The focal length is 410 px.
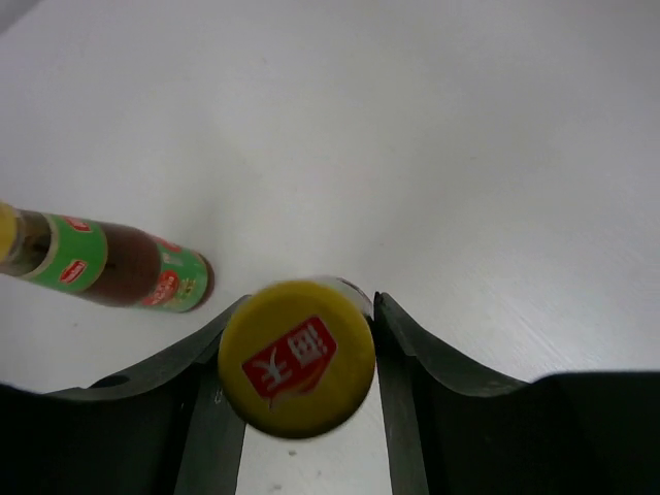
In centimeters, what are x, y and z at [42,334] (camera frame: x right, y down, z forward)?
(-25.6, 7.4, 35.6)

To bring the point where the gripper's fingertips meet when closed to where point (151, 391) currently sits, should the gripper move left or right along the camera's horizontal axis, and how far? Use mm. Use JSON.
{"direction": "left", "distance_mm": 24}

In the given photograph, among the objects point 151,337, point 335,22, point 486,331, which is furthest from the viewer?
point 335,22

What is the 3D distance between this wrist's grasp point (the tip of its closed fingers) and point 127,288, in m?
0.15

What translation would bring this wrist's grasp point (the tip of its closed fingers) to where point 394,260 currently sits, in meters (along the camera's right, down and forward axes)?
(0.054, -0.012, 0.170)

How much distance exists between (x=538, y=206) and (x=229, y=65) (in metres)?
0.30

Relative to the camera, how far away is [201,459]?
8.1cm

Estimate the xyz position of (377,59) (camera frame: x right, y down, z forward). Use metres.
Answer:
(0.040, -0.168, 0.356)

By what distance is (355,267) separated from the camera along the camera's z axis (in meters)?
0.32

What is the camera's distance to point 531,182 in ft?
1.03

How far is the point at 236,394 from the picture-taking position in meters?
0.08

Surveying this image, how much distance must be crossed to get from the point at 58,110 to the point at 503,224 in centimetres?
43.3

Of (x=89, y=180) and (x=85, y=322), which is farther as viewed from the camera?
(x=89, y=180)

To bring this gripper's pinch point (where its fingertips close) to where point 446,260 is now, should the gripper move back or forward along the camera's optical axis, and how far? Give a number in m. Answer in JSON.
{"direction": "forward", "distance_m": 0.163}

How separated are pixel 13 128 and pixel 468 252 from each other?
1.494 feet

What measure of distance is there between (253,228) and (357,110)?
0.13 meters

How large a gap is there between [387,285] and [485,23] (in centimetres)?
24.1

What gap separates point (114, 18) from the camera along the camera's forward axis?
416 mm

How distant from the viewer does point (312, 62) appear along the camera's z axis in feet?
1.20

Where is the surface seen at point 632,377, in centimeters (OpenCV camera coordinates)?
(2.5, 1.1, 3.3)

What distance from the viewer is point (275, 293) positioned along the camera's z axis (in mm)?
87

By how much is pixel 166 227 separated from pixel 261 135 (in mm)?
116

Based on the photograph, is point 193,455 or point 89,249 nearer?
point 193,455

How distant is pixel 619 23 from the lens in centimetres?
32.8

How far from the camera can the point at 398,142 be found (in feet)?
1.11

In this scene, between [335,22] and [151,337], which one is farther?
[335,22]

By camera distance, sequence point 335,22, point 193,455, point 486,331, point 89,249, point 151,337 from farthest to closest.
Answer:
point 335,22 > point 151,337 > point 486,331 > point 89,249 > point 193,455
